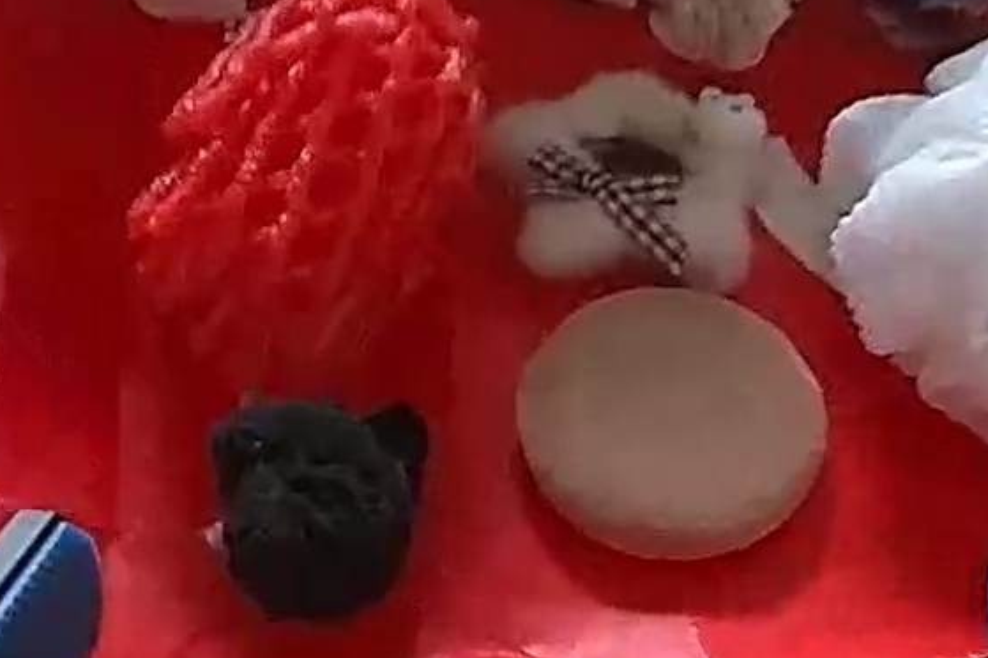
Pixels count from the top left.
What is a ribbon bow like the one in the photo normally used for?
It is normally used as decoration.

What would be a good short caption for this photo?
Assorted soft items on red

Give me the width of the small black fuzzy pompom at (317, 504), please. Reply in plain English.
I'd estimate 3.0 centimeters.

how far the round tan sponge puff at (670, 446) from the small black fuzzy pompom at (317, 504)
Reply in plain English.
6.4 centimeters

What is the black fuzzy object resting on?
It is resting on a red surface.

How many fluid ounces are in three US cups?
There are 24 US fluid ounces in three US cups.

